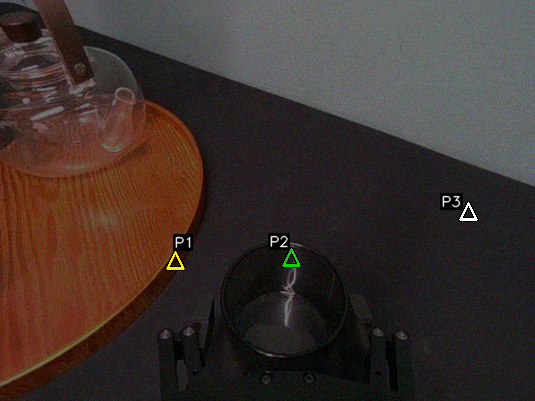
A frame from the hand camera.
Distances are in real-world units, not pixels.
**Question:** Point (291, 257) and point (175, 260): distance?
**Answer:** 0.094 m

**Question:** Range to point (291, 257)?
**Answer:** 0.193 m

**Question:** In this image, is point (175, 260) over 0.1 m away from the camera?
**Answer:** yes

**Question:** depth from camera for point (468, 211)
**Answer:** 0.282 m

